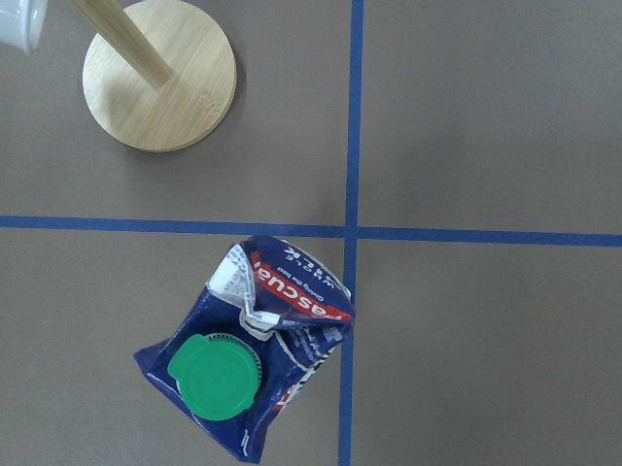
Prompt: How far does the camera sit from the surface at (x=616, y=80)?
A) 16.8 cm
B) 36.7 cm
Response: B)

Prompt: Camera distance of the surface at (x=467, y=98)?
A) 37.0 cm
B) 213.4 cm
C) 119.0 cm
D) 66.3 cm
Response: A)

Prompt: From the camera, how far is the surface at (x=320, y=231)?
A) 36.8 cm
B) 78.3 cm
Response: A)

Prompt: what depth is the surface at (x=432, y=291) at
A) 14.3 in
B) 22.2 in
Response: A)

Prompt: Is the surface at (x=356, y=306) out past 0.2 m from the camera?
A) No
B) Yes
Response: B)

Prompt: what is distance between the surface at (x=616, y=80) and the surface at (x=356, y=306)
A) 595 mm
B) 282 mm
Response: B)

